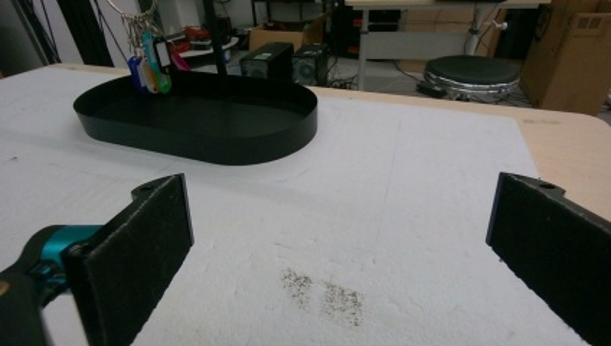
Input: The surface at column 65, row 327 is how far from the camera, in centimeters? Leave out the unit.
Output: 17.0
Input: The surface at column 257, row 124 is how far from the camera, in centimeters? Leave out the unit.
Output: 36.3
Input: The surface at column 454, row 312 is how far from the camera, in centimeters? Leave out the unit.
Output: 17.1
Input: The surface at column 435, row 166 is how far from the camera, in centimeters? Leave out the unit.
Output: 28.6
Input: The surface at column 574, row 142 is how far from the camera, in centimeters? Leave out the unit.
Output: 35.3
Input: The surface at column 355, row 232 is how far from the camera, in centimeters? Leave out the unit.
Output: 22.3
